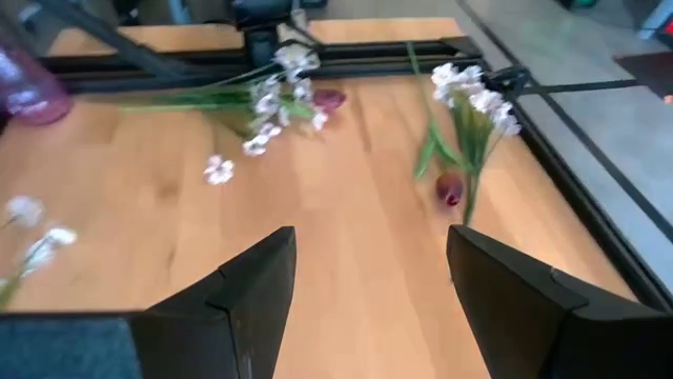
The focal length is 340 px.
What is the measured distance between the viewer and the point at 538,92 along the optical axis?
203.3 centimetres

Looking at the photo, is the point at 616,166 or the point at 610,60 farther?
the point at 610,60

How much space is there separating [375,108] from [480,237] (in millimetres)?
458

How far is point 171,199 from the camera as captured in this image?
40.7 cm

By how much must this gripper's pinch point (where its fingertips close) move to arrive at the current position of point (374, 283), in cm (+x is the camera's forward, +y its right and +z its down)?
(24.7, 3.1, 8.2)

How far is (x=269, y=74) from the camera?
0.525 meters

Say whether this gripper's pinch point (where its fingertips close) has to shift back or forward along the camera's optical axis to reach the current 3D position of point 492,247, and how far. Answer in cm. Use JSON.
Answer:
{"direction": "back", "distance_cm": 2.3}

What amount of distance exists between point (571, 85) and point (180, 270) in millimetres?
2490

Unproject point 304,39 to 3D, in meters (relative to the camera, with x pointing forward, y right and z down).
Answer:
(0.572, -0.052, -0.248)

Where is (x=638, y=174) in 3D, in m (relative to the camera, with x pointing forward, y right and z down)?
(1.654, 1.488, -0.062)

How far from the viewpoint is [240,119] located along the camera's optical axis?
49.8cm

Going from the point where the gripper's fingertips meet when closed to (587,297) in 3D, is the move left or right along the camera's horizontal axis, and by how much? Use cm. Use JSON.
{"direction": "right", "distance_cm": 3.6}

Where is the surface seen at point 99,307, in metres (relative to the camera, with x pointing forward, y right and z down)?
(0.326, -0.228, 0.117)

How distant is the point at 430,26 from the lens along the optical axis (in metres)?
0.690

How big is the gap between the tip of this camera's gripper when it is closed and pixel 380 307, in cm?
25.5

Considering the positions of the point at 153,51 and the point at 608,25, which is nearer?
the point at 153,51

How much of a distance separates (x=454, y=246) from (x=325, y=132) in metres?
0.408

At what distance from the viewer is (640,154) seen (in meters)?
1.745

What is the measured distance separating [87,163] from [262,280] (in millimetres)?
474

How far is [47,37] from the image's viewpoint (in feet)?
1.905

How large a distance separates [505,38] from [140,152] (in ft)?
8.753

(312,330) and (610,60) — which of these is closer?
(312,330)

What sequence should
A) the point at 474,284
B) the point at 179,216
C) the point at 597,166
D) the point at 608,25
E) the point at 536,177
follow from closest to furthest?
the point at 474,284, the point at 179,216, the point at 536,177, the point at 597,166, the point at 608,25

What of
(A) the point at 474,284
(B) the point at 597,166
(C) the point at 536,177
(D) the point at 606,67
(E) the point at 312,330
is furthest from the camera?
(D) the point at 606,67

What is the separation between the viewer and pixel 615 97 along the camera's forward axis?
204.0 cm

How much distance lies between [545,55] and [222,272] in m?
2.818

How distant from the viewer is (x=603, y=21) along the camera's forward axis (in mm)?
2663
